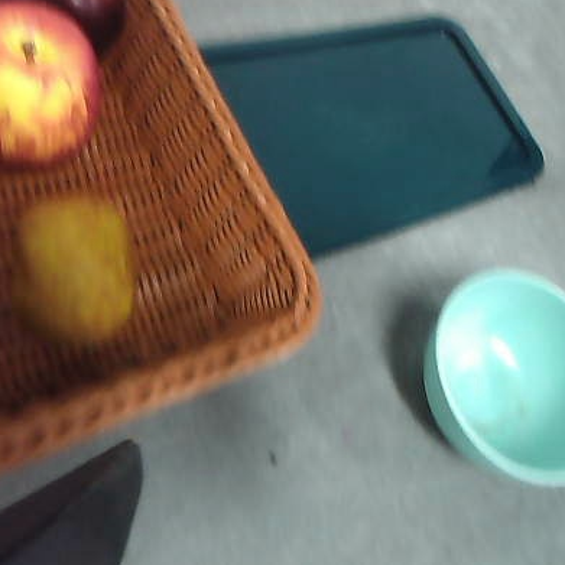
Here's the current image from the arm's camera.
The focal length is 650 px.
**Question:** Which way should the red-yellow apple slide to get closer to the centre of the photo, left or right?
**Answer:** right

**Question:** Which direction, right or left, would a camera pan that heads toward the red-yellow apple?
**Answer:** left

